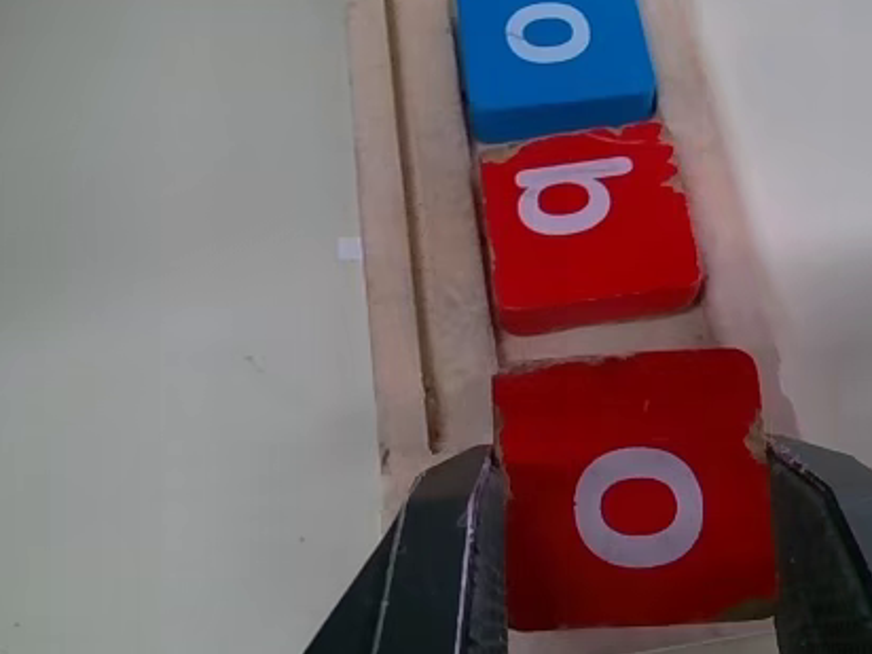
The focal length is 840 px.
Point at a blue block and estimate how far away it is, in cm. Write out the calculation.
Pixel: (555, 60)
Endpoints: (463, 60), (643, 36)
Apparent size = √((643 − 463)² + (60 − 36)²) = 182 px
Actual size ≈ 3.1 cm
Distance = focal length × actual size ÷ apparent size = 840 × 3.1 ÷ 182 = 14.3 cm
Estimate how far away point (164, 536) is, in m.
0.12
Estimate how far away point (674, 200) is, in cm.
12.9
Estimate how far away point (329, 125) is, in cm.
14.9
